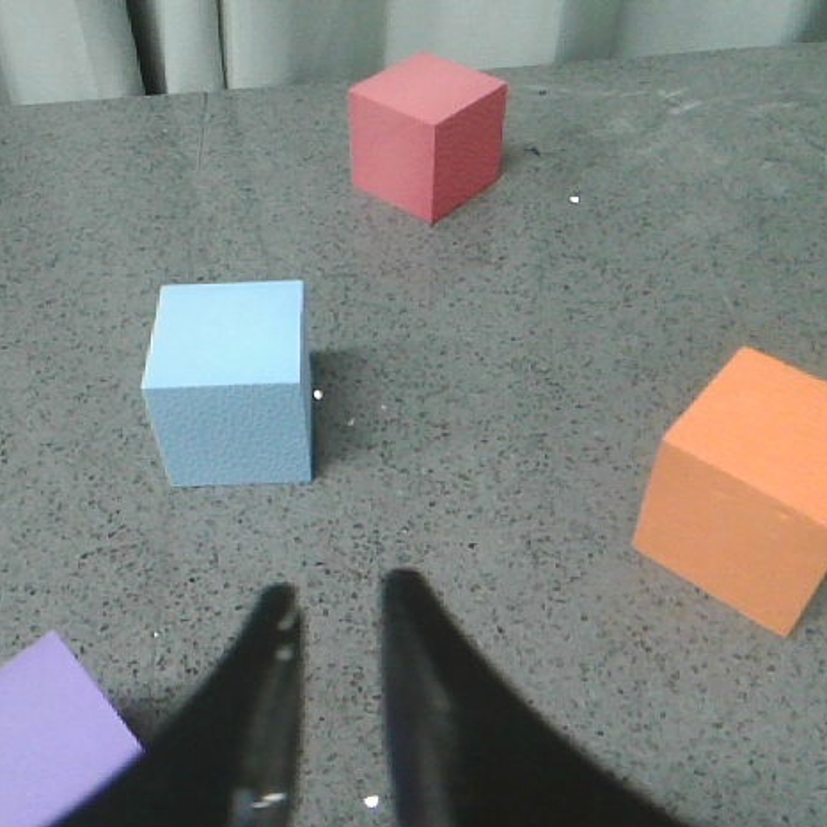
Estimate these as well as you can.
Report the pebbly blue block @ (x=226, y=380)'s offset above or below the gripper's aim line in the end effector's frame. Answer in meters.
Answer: down: 0.034
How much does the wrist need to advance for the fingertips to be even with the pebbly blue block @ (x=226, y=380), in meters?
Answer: 0.209
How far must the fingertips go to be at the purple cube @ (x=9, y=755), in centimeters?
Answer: 15.5
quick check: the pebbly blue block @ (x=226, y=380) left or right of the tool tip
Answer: left
